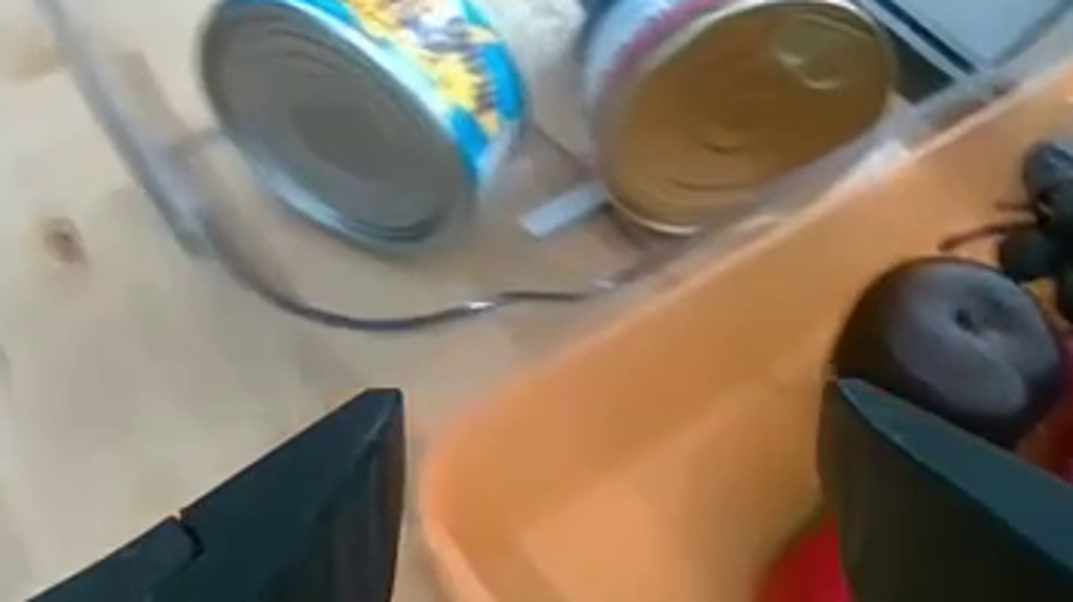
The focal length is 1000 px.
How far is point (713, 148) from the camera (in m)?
0.282
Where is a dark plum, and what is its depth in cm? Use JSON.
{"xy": [949, 343], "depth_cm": 23.7}
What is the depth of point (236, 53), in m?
0.253
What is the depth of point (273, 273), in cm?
28.8
